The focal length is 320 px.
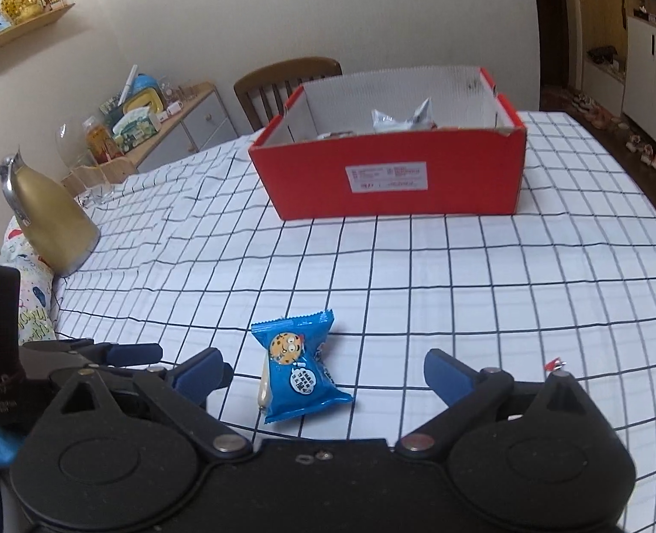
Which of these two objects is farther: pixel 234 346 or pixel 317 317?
pixel 234 346

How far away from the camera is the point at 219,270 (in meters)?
0.367

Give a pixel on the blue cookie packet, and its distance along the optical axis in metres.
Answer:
(298, 366), 0.220 metres

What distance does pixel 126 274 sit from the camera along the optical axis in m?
0.426

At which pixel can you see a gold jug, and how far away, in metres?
[54, 225], 0.441 metres

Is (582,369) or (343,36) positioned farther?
(343,36)

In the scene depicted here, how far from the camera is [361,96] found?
43.5cm

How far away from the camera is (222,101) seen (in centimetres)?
113.6

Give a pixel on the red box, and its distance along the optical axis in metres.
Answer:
[388, 178], 0.307 metres

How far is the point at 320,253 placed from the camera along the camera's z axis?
1.119 feet

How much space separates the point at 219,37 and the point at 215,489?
132.3 centimetres

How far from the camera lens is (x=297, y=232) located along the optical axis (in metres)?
0.374

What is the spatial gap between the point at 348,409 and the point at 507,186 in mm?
256

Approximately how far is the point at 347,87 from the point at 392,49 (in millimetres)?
740

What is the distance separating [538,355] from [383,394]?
0.130 meters

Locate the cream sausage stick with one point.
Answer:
[263,390]

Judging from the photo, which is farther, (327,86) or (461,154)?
(327,86)

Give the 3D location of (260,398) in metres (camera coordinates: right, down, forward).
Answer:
(-0.056, 0.107, 0.241)

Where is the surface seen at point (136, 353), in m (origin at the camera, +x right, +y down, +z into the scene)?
(-0.153, 0.069, 0.215)

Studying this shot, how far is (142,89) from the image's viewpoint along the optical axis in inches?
35.17

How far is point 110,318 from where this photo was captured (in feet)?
1.222
